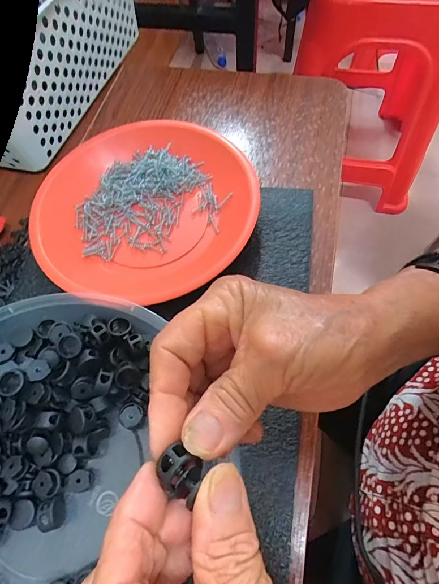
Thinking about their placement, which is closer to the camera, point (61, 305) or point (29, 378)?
point (29, 378)

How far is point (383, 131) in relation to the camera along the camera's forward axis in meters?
0.988

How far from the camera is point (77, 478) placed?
0.216m

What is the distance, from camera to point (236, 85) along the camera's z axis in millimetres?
397

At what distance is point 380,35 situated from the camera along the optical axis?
1.864 feet

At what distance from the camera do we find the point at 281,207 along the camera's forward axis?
0.310 m

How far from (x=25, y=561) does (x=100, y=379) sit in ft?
0.383

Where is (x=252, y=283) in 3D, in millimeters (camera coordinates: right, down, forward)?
(16, -4, 161)

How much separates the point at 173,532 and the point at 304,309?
103 mm

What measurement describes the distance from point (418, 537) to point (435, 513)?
2.3 cm

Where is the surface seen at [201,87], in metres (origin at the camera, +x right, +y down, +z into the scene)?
(-0.021, -0.244, 0.401)

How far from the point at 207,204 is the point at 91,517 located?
10.07 inches

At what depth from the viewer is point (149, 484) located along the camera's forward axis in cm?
12.8

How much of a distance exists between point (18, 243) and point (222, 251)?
20.2 cm

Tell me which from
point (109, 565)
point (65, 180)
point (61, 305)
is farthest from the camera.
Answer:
point (65, 180)

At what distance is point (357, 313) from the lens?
5.92 inches

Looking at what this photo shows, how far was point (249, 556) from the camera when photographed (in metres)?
0.113

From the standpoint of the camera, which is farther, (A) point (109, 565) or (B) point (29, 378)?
(B) point (29, 378)

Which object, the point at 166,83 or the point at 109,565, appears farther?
the point at 166,83

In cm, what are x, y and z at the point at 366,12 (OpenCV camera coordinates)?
(23.2, -44.2, 53.2)

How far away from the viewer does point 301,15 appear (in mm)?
1037

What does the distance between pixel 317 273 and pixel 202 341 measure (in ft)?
0.561

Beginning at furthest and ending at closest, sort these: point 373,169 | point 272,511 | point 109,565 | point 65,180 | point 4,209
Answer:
point 373,169 → point 4,209 → point 65,180 → point 272,511 → point 109,565
